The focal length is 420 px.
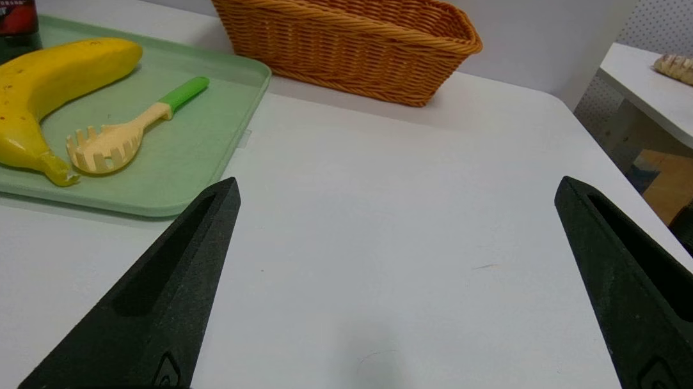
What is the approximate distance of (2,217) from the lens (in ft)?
0.786

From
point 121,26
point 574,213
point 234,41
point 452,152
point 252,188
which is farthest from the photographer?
point 121,26

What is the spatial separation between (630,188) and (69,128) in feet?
1.691

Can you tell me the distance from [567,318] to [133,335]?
0.876ft

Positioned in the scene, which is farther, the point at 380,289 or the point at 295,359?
the point at 380,289

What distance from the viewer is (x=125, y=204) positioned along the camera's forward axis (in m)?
0.254

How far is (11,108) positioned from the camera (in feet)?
0.885

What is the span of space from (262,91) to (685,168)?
177.3cm

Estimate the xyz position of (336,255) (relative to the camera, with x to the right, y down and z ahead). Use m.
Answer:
(-0.006, 0.039, 0.266)

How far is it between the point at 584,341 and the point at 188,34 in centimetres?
50.8

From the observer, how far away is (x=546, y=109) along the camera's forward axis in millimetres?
555

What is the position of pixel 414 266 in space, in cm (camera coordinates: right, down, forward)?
(4.5, 4.7, 27.2)

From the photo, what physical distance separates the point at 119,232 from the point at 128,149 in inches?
2.82

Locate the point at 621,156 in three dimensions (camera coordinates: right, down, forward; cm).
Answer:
(60.0, -8.4, 88.2)

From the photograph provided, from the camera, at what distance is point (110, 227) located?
249 millimetres

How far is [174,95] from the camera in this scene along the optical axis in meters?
0.357

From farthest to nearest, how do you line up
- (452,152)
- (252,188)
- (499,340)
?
(452,152), (252,188), (499,340)

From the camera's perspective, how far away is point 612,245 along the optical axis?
0.287 ft

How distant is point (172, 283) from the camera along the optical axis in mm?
81

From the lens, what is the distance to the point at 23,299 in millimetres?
204

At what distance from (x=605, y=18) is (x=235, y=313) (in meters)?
0.627

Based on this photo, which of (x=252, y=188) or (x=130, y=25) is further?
(x=130, y=25)

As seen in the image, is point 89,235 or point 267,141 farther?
point 267,141
